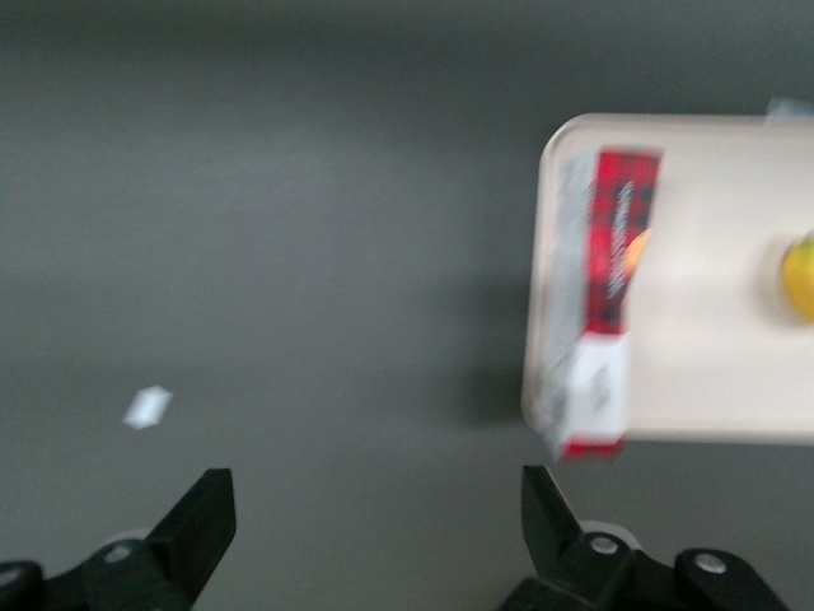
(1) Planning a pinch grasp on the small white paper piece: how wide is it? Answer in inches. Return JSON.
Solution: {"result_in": 1.2}
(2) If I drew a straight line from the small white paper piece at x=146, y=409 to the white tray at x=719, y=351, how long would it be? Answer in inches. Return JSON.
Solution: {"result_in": 20.4}
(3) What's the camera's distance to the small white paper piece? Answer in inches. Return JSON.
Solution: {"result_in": 17.7}
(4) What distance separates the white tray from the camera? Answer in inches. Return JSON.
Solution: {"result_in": 17.0}
